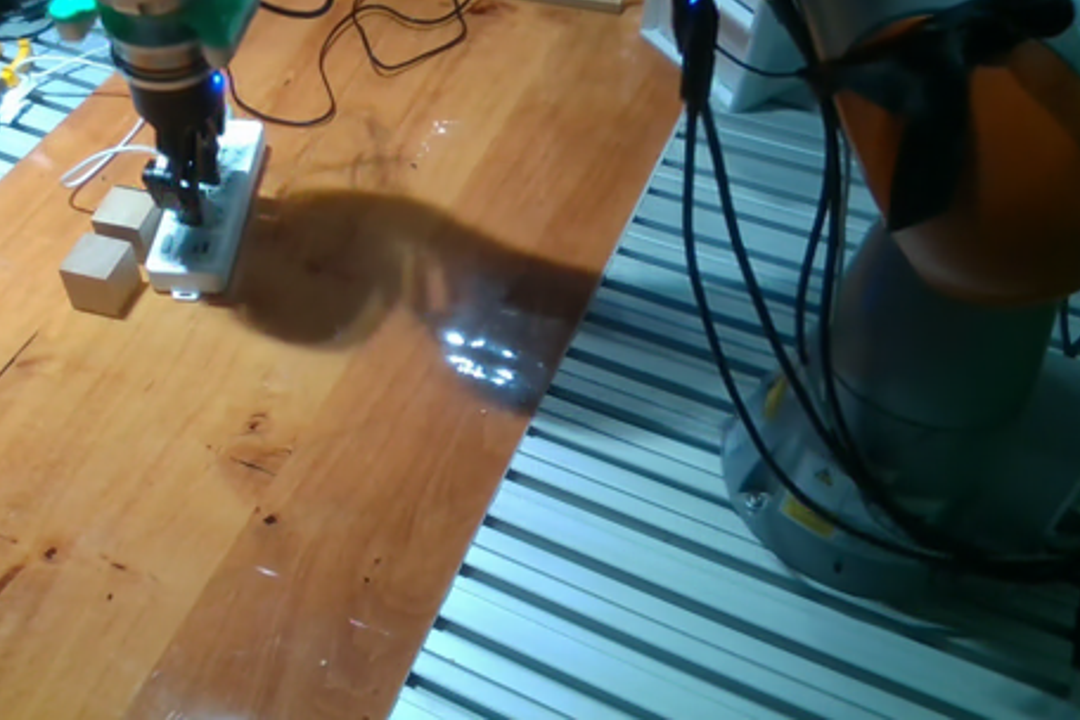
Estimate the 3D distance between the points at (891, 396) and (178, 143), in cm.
56.6
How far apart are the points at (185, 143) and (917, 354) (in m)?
0.576
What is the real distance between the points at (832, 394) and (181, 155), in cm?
53.6
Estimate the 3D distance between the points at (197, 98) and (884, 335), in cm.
53.2
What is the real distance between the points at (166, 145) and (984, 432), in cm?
63.0
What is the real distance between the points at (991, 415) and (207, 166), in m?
0.664
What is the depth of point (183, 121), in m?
0.880
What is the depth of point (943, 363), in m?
0.652
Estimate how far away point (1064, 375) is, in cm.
65.6
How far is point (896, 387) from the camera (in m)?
0.660
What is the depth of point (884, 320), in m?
0.671
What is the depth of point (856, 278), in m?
0.690
